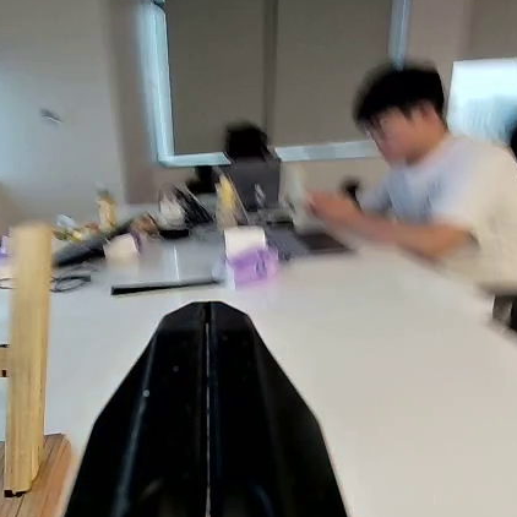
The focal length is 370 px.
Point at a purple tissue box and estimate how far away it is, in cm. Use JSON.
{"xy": [254, 266], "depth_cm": 77.8}
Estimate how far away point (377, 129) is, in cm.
107.8
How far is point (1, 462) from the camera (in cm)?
32.7
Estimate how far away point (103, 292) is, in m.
0.801
